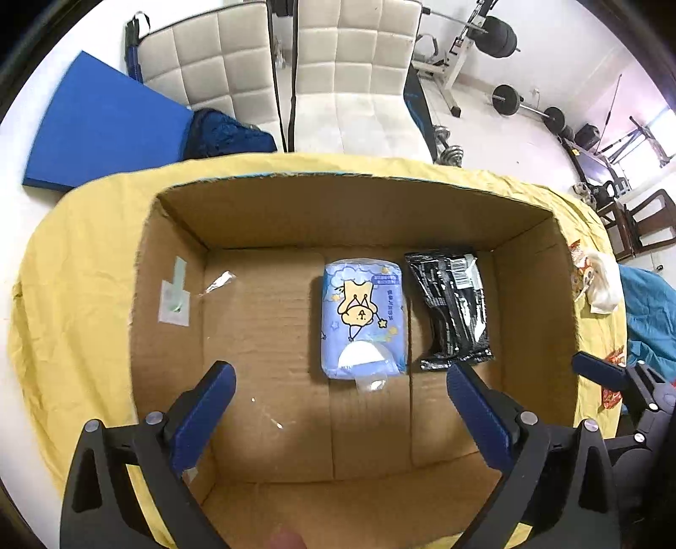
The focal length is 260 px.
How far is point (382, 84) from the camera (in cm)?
72.1
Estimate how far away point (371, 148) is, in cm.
69.1
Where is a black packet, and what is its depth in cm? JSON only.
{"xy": [449, 279], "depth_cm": 24.4}
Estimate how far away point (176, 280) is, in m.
0.179
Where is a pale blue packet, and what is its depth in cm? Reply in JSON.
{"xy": [362, 296], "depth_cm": 22.3}
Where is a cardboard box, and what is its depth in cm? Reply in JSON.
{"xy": [325, 460], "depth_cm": 21.3}
